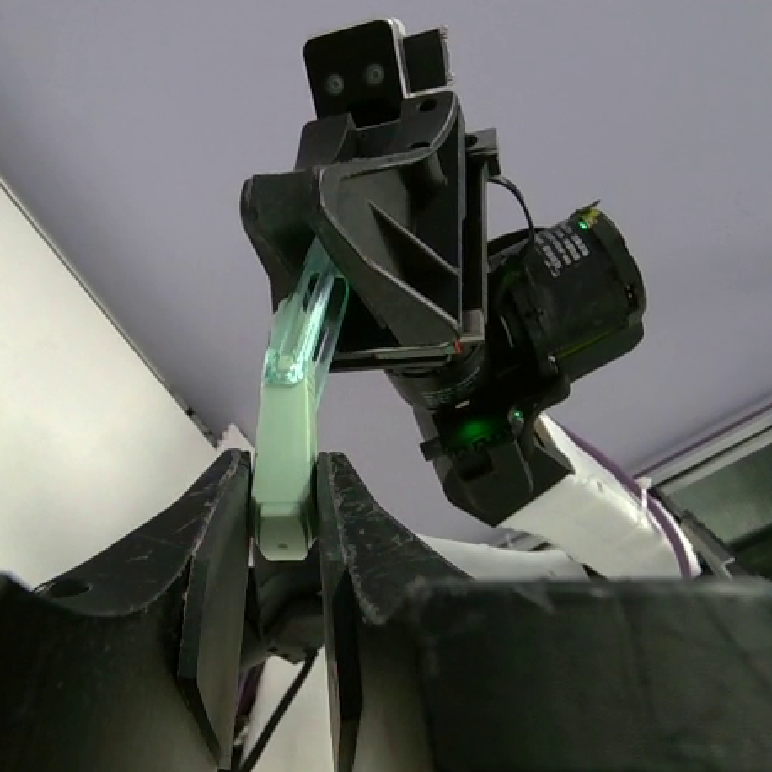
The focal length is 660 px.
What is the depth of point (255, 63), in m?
0.595
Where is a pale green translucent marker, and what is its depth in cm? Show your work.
Position in the image: (307, 321)
Endpoints: (259, 395), (318, 403)
Apparent size = sqrt((318 - 259)^2 + (403 - 395)^2) = 60 px
True size: about 1.4 cm
Depth = focal length * true size / apparent size = 660 * 1.4 / 60 = 15.4 cm
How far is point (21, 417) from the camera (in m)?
0.455
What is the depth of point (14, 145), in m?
0.638
